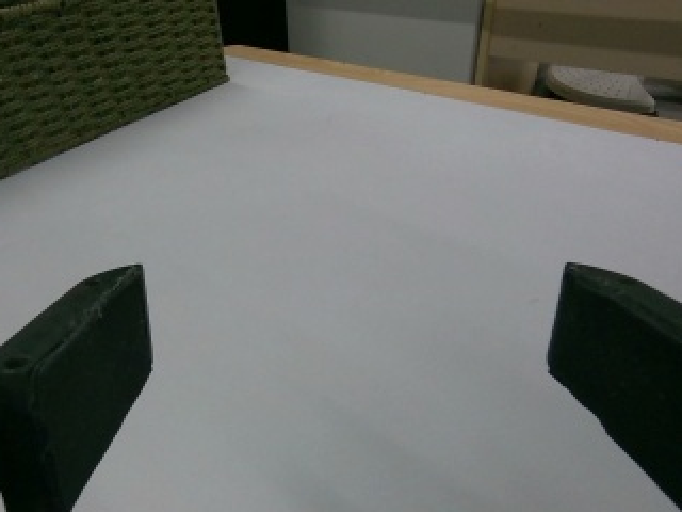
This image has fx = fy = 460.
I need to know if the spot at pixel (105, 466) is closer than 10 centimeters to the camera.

no

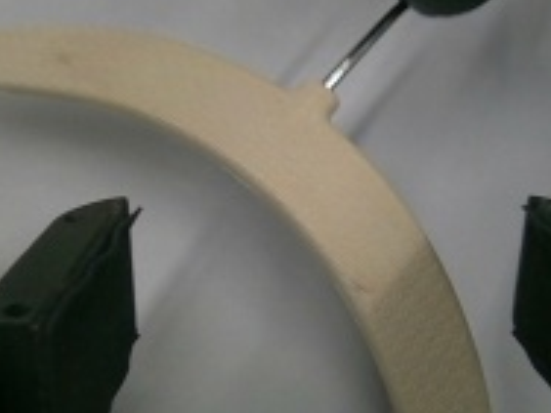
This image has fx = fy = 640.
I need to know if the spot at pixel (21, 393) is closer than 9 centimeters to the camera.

yes

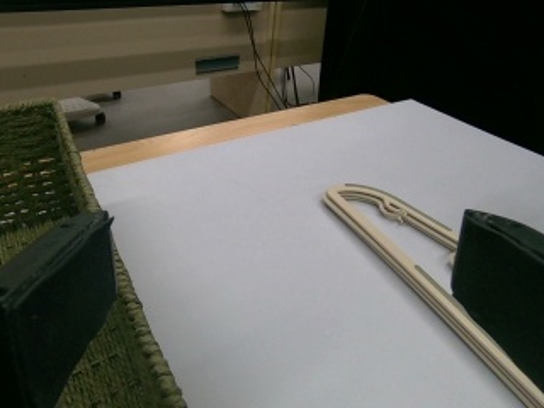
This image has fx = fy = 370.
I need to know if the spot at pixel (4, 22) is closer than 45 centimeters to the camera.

no

